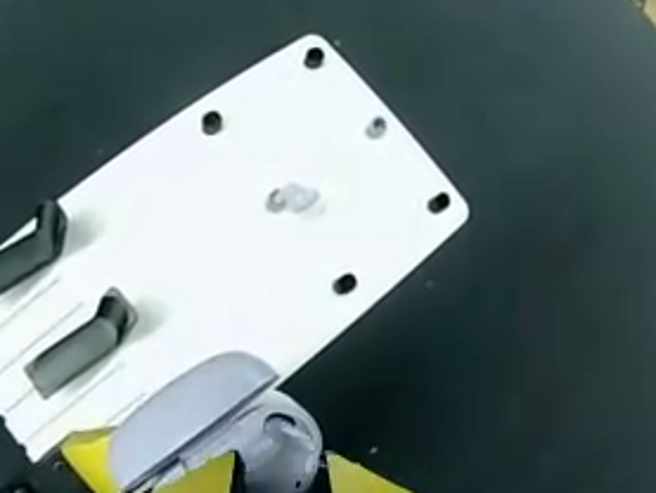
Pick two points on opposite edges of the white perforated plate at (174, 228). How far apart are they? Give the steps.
Physical span ≈ 15.6 cm
Opposite edges: (119, 158), (282, 376)
Span in pixels = sqrt((282 - 119)^2 + (376 - 158)^2) = 272 px
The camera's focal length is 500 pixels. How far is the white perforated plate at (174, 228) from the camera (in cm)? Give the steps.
Distance = focal length * physical span / span in pixels = 500 * 15.6 / 272 = 28.7 cm
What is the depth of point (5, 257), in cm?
23.5
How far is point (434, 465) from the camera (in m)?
0.282
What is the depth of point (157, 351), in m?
0.262
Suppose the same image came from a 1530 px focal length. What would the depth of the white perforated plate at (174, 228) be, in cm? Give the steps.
Distance = focal length * physical span / span in pixels = 1530 * 15.6 / 272 = 87.8 cm
